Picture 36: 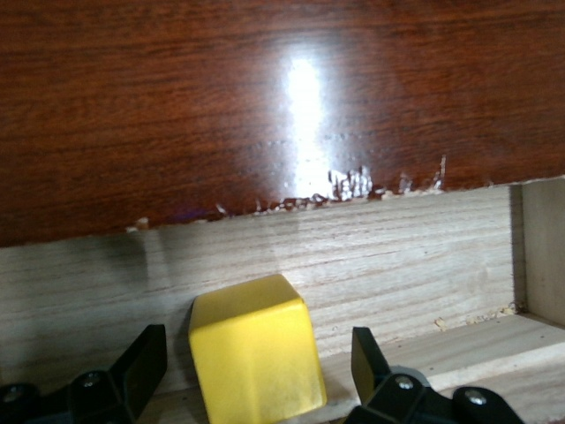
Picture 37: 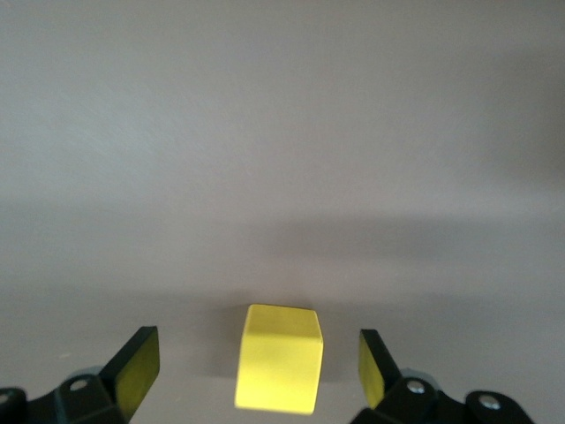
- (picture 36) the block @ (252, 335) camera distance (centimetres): 13.5
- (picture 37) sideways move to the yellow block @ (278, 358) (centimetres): 0.7 to the right
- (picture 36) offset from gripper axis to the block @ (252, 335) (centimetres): 0.2 to the left and 1.5 up
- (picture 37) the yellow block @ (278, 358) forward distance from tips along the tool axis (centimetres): 4.3
